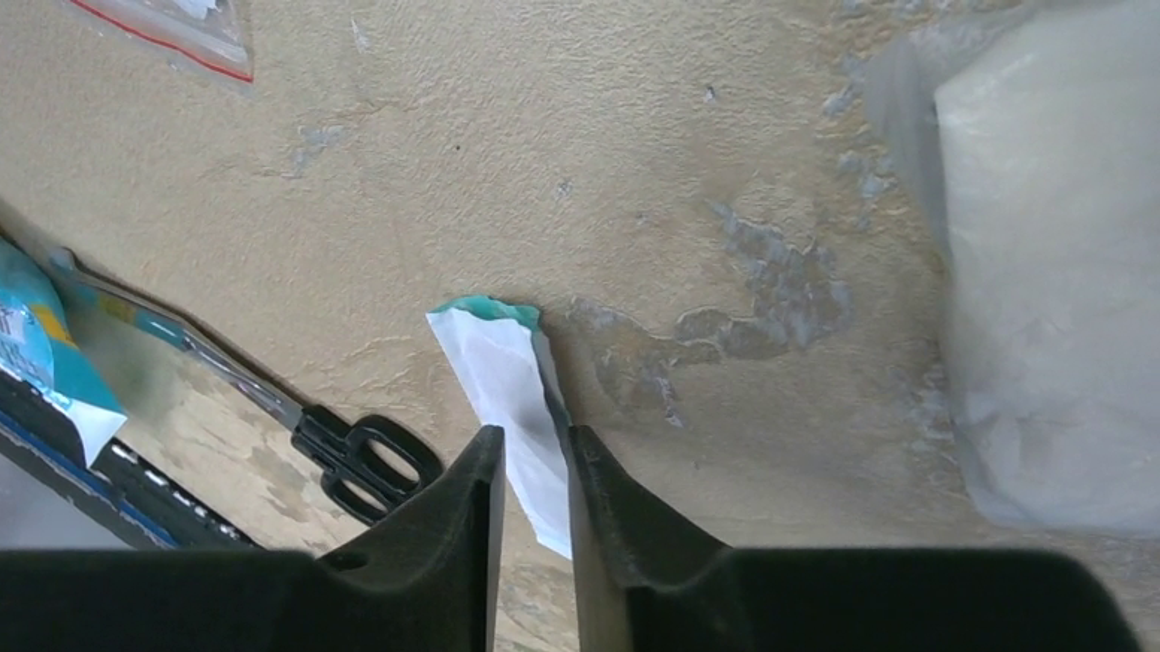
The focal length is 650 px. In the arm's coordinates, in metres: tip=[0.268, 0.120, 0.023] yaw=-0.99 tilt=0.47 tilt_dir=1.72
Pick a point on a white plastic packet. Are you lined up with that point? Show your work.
White plastic packet: pixel (1011, 96)
Where the gripper would land: (543, 420)
Offset right in the image ≈ 0.062 m
Offset up in the image ≈ 0.084 m
Image right, in the arm's axes = (cos(yaw), sin(yaw)) = (cos(-0.99), sin(-0.99)) = (0.549, -0.836)
Image up, in the arm's axes = (-sin(yaw), cos(yaw)) = (0.836, 0.549)
Move = offset right × image right + offset up × image up = 0.062 × (0.549, -0.836) + 0.084 × (0.836, 0.549) = (0.104, -0.006) m
Goal = tip + move = (0.268, 0.120) + (0.104, -0.006) = (0.372, 0.114) m
Distance to move = √(0.104² + (-0.006)²) = 0.104 m
Lined up (within 0.02 m)? 0.104 ≥ 0.02, so no
